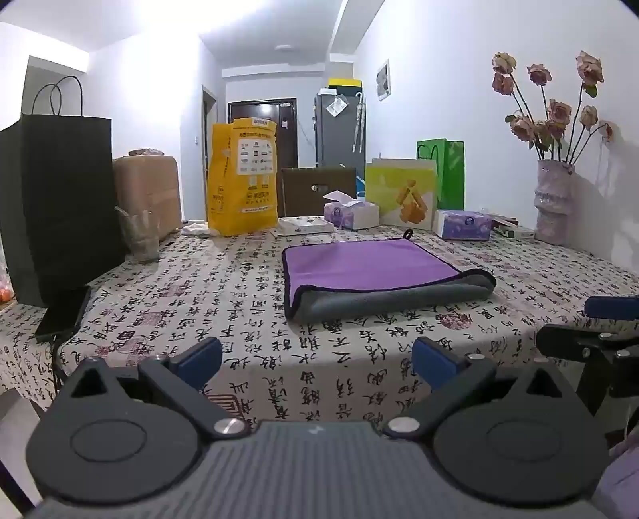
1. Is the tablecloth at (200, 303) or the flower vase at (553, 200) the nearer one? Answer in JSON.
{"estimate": "tablecloth"}
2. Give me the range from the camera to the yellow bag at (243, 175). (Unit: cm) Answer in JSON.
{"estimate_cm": 71}
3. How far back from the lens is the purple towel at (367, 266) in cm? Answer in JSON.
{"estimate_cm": 50}
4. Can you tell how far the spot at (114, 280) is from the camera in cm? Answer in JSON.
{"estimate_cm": 45}
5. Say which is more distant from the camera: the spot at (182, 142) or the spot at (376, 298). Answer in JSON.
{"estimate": "spot at (182, 142)"}
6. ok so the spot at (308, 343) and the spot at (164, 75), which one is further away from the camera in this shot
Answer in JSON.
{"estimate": "spot at (164, 75)"}
